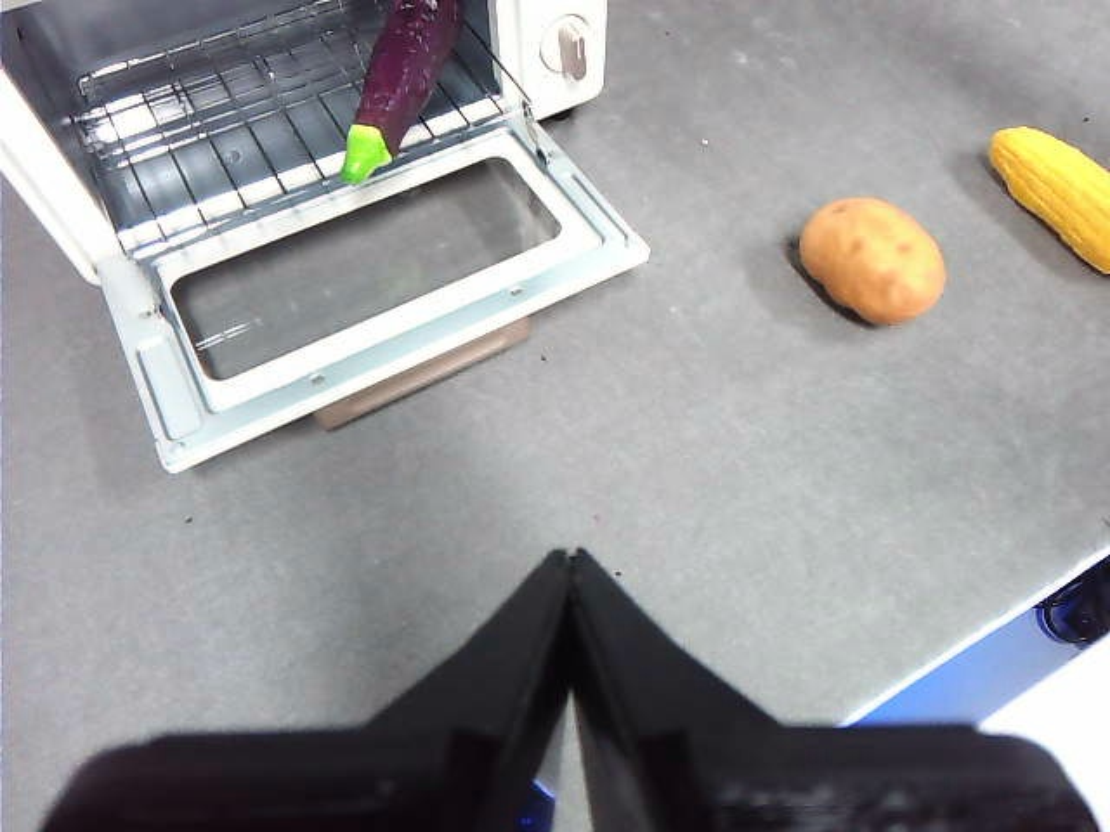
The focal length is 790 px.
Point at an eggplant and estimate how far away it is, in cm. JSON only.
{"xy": [413, 44], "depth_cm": 46.3}
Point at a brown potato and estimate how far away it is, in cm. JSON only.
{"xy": [869, 252], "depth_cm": 46.1}
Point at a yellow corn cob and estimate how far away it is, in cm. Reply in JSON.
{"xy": [1053, 181], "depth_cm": 51.9}
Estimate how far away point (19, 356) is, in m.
0.491
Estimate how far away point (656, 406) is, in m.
0.469
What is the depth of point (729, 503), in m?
0.437
